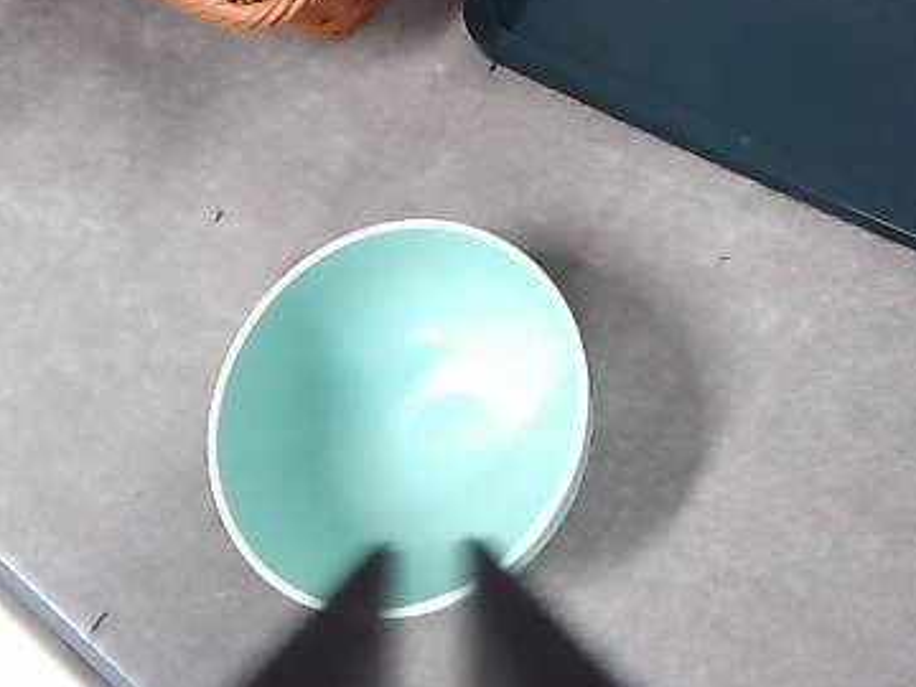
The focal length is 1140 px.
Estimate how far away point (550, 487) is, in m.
0.330
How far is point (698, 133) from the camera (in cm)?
38.0
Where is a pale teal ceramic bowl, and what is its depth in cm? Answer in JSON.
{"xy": [400, 398], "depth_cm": 38.6}
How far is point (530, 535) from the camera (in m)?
0.300
